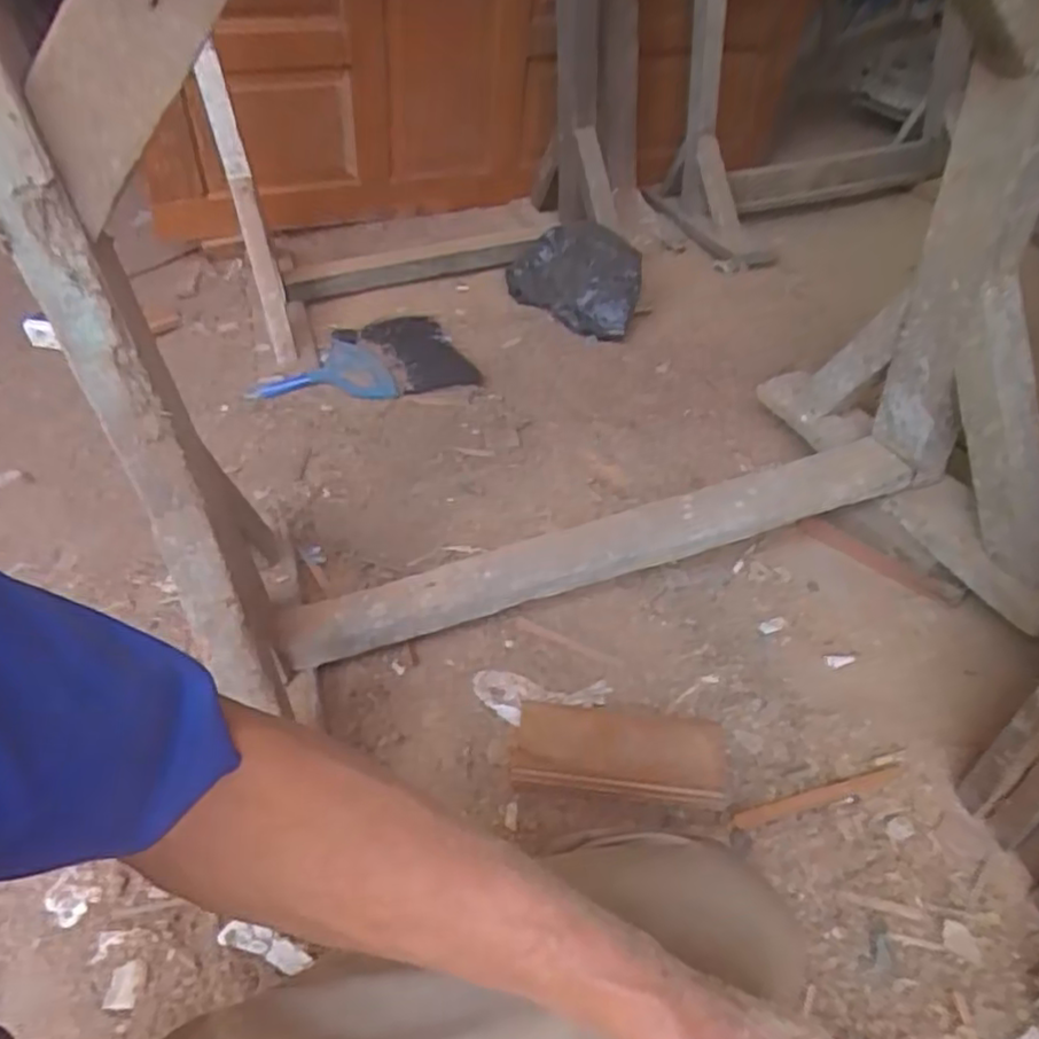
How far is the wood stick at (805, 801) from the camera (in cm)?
75.9
